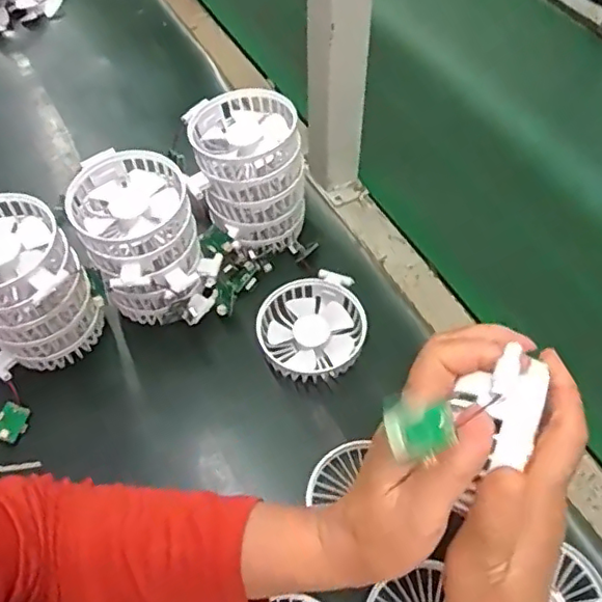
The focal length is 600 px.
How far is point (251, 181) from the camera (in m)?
0.496
